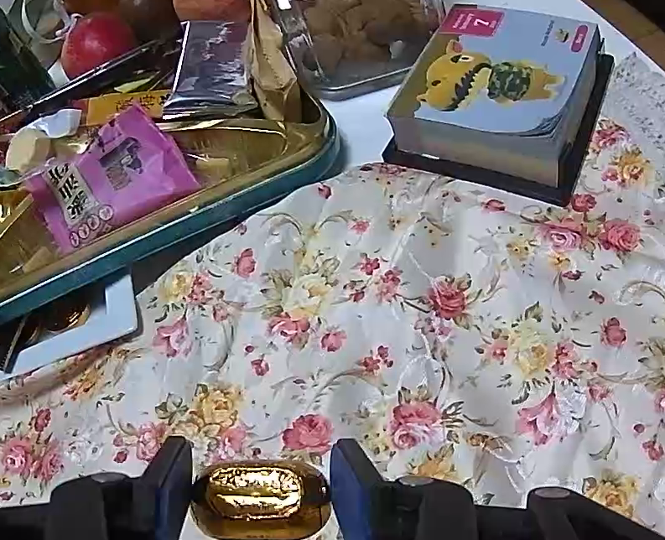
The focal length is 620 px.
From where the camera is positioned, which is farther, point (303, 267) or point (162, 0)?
point (162, 0)

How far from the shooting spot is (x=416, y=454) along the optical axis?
0.287m

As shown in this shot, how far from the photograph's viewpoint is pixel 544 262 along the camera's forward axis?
32.7 cm

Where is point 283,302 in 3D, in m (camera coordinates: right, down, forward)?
(-0.028, 0.018, 0.358)

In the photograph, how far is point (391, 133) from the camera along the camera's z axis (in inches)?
16.55

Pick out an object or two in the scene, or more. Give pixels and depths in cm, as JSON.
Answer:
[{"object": "cartoon notepad block", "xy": [501, 85], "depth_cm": 36.6}, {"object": "gold foil candy", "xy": [260, 498], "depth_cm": 12.5}, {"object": "floral tablecloth", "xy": [501, 337], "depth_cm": 31.5}, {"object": "pink packet", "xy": [115, 173], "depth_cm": 37.5}]

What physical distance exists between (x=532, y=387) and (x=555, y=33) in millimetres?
240

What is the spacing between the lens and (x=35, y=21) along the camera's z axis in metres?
0.593

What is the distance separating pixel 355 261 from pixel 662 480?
0.664 ft

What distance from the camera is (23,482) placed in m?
0.335

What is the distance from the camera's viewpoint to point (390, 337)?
32.5cm

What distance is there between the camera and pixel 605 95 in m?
0.386

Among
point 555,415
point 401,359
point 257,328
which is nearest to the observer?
point 555,415

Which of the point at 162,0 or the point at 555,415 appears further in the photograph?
the point at 162,0

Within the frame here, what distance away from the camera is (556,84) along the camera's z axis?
0.354 metres

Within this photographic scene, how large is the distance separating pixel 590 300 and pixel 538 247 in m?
0.042

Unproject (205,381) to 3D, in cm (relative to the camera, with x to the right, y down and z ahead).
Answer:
(-7.0, 6.2, 33.9)

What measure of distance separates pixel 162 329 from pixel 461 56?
258 millimetres
